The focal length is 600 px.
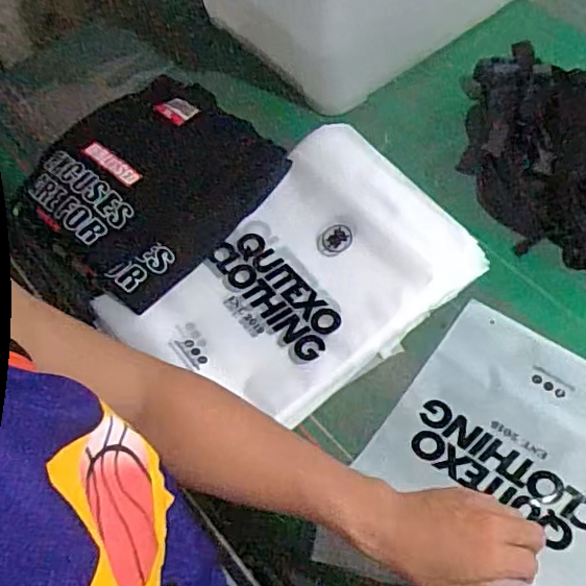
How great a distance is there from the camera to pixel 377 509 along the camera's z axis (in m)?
0.462

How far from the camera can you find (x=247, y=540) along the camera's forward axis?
57.3 cm

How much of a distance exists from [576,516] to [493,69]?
596 mm

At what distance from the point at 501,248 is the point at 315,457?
0.404 m

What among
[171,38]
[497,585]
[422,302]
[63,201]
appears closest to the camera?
[497,585]

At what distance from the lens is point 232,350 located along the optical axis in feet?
2.220

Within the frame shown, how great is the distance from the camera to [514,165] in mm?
780

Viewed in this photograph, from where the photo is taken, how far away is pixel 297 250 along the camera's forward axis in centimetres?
72.9

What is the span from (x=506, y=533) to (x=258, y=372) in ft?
0.992

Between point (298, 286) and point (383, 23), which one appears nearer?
point (298, 286)

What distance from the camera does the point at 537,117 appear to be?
2.620ft

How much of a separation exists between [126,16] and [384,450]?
1250mm

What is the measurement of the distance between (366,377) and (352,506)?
0.736 feet

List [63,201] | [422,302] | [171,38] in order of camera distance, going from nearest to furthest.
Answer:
[422,302], [63,201], [171,38]

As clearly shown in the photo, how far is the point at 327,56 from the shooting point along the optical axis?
2.713ft

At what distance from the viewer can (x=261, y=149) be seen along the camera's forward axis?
2.597 ft

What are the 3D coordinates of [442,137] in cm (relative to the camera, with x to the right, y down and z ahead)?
(20.4, -21.3, 81.9)

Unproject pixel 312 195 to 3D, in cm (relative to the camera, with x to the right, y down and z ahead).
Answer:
(2.4, -12.2, 74.9)

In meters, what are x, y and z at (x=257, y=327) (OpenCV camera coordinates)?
(-0.041, 0.040, 0.690)

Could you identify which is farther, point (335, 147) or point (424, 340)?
point (335, 147)

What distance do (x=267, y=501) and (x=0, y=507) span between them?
25.3cm

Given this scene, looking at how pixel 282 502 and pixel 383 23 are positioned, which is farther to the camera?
pixel 383 23

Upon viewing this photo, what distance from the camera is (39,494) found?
0.907 feet
